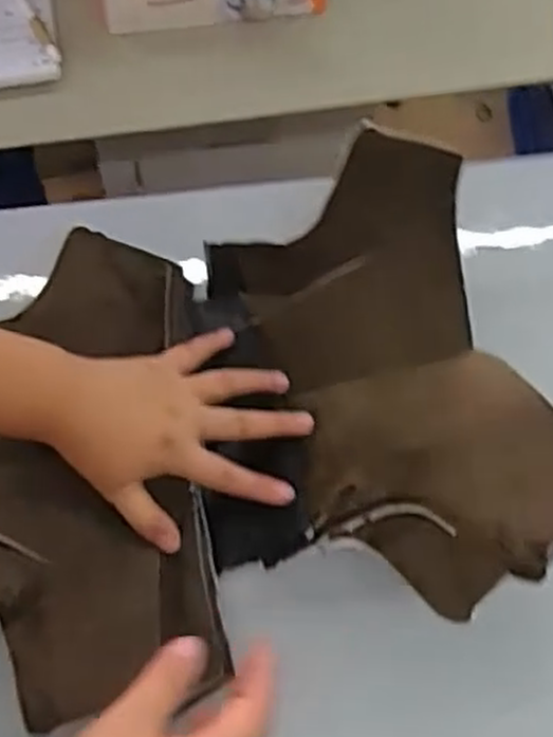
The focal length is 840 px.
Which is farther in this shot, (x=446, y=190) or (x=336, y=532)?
(x=446, y=190)

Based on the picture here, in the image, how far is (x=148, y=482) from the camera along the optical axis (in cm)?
51.9

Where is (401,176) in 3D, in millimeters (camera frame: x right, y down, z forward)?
(82, -127, 556)

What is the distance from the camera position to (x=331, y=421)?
542mm

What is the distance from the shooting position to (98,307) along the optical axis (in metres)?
0.573

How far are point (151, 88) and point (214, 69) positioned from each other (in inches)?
2.16

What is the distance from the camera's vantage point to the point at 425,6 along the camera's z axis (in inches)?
27.67

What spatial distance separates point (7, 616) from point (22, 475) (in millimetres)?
93

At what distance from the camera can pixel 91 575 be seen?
0.503m

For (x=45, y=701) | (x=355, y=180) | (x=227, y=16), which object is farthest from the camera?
(x=227, y=16)

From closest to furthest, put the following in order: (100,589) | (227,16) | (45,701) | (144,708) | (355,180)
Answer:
(144,708), (45,701), (100,589), (355,180), (227,16)

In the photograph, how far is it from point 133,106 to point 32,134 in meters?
0.086

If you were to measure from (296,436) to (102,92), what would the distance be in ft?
1.083

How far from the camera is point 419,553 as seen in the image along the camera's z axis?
49.7 centimetres

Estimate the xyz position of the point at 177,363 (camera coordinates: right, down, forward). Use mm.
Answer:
(-66, -4, 552)

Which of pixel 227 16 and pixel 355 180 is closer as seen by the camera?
pixel 355 180

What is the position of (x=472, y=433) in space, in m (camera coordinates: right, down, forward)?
(0.113, 0.037, 0.503)

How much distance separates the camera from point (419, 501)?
0.491m

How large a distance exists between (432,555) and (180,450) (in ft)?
0.525

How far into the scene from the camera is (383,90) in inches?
26.46

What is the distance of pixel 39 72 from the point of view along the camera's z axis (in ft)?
2.111

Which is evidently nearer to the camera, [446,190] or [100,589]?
[100,589]

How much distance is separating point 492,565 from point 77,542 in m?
0.242
